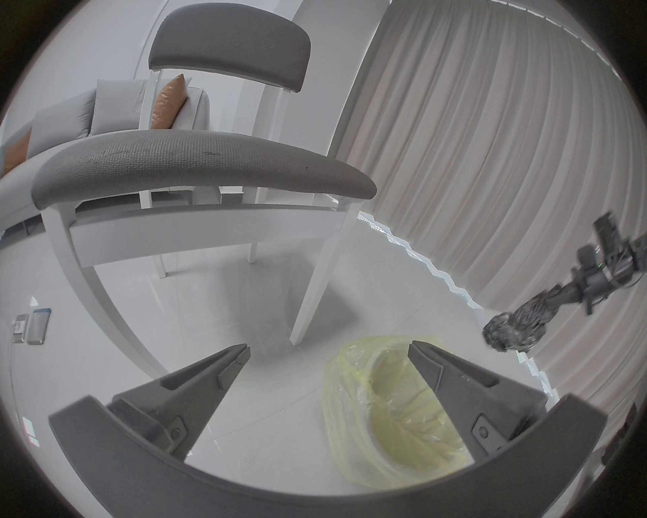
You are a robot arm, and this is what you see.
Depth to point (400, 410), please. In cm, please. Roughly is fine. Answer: The depth is 29 centimeters.
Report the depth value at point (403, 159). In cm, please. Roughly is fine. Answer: That's 124 centimeters.
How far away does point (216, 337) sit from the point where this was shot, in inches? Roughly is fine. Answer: Estimated at 16 inches.
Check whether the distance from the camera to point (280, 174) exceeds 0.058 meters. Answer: yes
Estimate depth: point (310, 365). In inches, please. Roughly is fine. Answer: About 17 inches from the camera.
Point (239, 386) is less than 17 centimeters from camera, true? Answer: no
